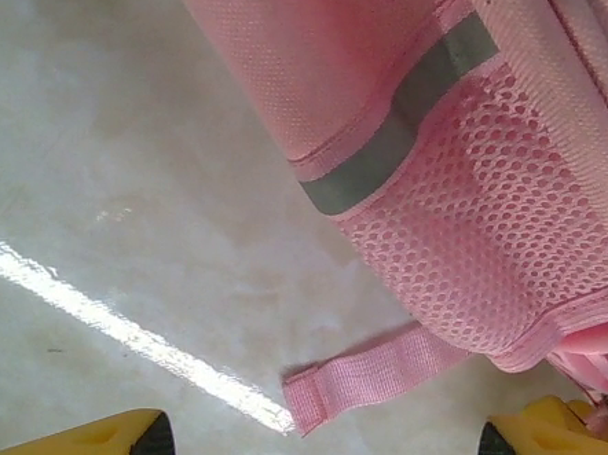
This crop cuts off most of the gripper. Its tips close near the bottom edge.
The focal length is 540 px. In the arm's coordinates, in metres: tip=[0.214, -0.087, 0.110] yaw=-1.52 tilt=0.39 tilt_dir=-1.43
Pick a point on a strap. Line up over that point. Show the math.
Strap: pixel (367, 375)
Where the gripper would land: (221, 229)
Offset right in the picture ≈ 0.051 m
Offset up in the picture ≈ -0.071 m
Picture right, in the arm's axes = (cos(yaw), sin(yaw)) = (cos(-1.52), sin(-1.52)) = (0.051, -0.999)
Picture up, in the arm's axes = (-sin(yaw), cos(yaw)) = (0.999, 0.051)
Move = offset right × picture right + offset up × picture up = 0.051 × (0.051, -0.999) + (-0.071) × (0.999, 0.051) = (-0.068, -0.055) m
New position = tip + move = (0.214, -0.087) + (-0.068, -0.055) = (0.146, -0.142) m
Distance to move = √((-0.068)² + (-0.055)²) = 0.087 m
Lined up before the move (within 0.02 m)? 0.087 ≥ 0.02, so no
